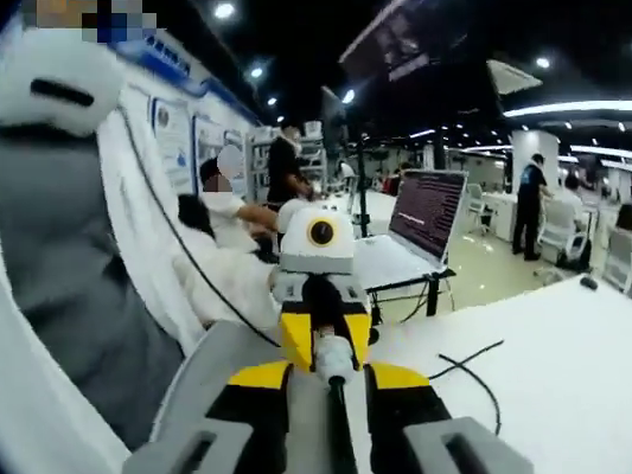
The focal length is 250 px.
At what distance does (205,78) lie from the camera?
2.528m

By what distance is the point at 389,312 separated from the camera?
184.8 centimetres

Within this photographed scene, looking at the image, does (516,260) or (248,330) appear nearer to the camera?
(248,330)

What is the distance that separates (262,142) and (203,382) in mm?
4541

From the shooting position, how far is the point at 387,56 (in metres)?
0.529

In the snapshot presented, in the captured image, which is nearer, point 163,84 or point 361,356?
point 361,356

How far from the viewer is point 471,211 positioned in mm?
3934

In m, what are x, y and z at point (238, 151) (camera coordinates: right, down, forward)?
(-1.198, -1.334, 3.586)

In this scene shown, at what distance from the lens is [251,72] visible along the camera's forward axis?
3147mm

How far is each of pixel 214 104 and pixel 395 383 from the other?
11.453 ft

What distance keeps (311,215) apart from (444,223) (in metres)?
0.455

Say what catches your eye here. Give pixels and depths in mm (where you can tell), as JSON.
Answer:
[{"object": "cable", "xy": [343, 443]}, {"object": "gland", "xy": [331, 352], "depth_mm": 126}]

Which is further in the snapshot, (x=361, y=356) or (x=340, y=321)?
(x=340, y=321)

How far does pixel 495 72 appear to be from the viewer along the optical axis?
1916 millimetres

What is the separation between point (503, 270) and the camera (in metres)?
2.310

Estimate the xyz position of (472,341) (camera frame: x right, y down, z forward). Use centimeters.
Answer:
(36.9, 24.5, 46.9)

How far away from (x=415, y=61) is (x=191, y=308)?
665 mm

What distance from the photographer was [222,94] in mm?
2921
